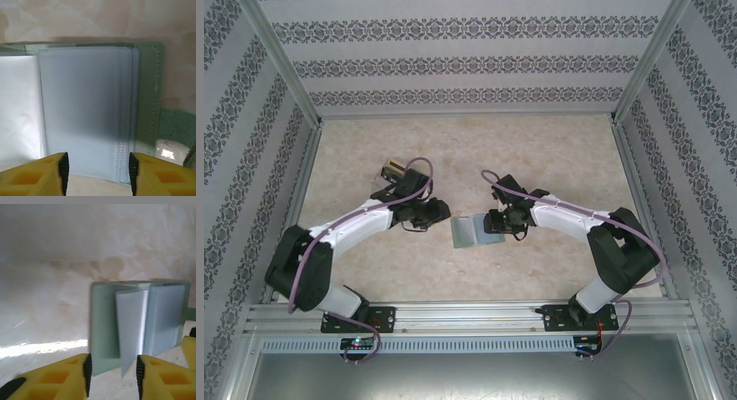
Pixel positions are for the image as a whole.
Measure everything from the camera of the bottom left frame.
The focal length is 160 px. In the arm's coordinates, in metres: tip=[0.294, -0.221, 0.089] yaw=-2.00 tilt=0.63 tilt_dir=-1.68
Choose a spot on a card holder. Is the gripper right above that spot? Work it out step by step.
Card holder: pixel (104, 322)
Spot straight below the gripper: (69, 321)
Offset right in the picture ≈ 0.037 m
Offset up in the picture ≈ -0.009 m
Picture right, in the arm's axes = (cos(yaw), sin(yaw)) = (cos(-2.00), sin(-2.00)) = (-0.416, -0.909)
Picture up, in the arm's axes = (-sin(yaw), cos(yaw)) = (0.909, -0.416)
Move = offset right × picture right + offset up × picture up = 0.037 × (-0.416, -0.909) + (-0.009) × (0.909, -0.416) = (-0.024, -0.030) m
Target = tip + move = (0.294, -0.221) + (-0.024, -0.030) = (0.270, -0.251) m
Length of the move = √((-0.024)² + (-0.030)²) = 0.038 m
Lined up (within 0.02 m)? 0.038 ≥ 0.02, so no
